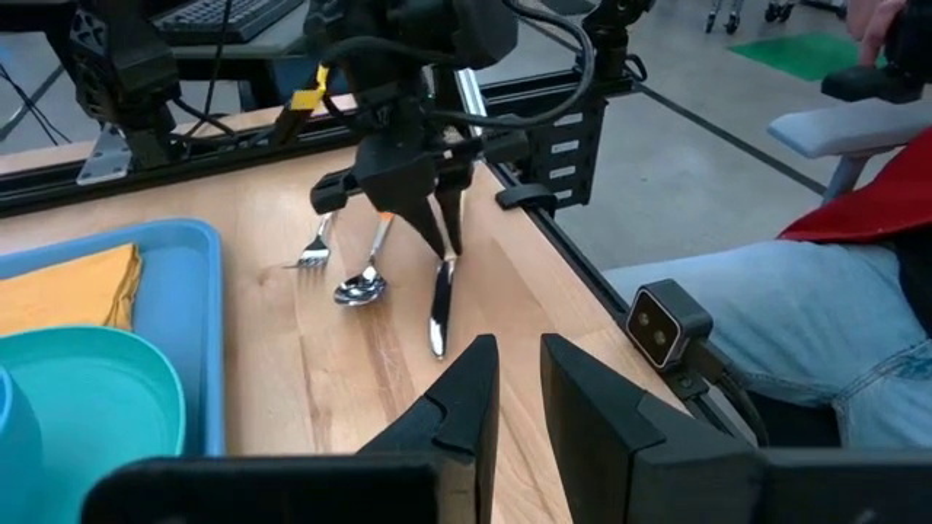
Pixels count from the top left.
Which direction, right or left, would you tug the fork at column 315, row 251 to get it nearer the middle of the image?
Right
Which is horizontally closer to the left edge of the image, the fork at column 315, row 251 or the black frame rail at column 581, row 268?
The fork
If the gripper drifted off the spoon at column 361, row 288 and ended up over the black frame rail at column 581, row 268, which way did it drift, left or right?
Right
